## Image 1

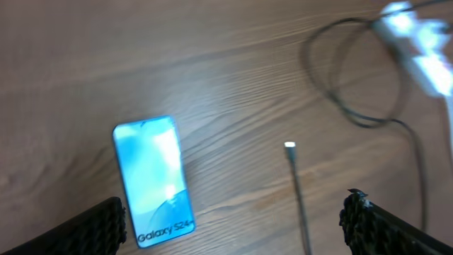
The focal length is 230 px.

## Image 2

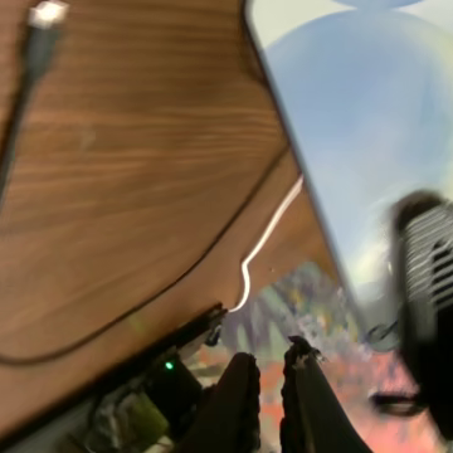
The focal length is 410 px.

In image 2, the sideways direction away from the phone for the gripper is left.
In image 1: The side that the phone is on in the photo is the left.
